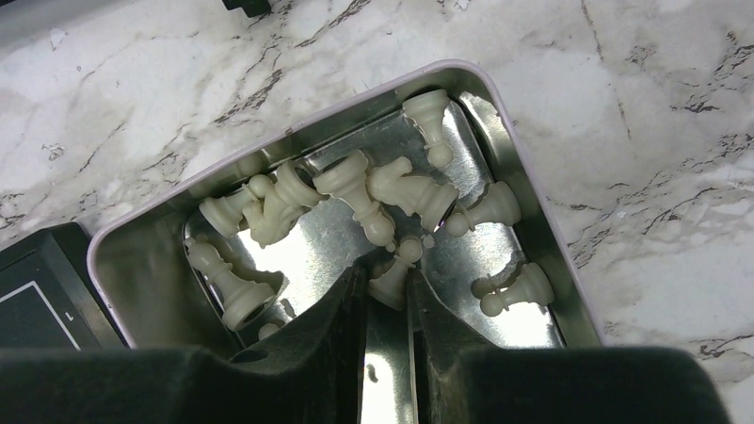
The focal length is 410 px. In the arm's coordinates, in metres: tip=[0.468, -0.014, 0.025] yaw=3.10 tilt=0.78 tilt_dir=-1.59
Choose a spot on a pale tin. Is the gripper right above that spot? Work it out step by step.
Pale tin: pixel (141, 280)
Where the gripper would land: (387, 277)
Error right in the picture ≈ -0.069 m
Error up in the picture ≈ 0.006 m
Picture right, in the arm's axes = (cos(yaw), sin(yaw)) = (cos(3.10), sin(3.10)) = (-0.999, 0.042)
Picture up, in the arm's axes = (-sin(yaw), cos(yaw)) = (-0.042, -0.999)
Move = error right × picture right + error up × picture up = -0.069 × (-0.999, 0.042) + 0.006 × (-0.042, -0.999) = (0.069, -0.009) m
New position = tip + move = (0.468, -0.014) + (0.069, -0.009) = (0.537, -0.023) m
Length of the move = √(0.069² + (-0.009)²) = 0.070 m
Lined up (within 0.02 m)? 0.070 ≥ 0.02, so no
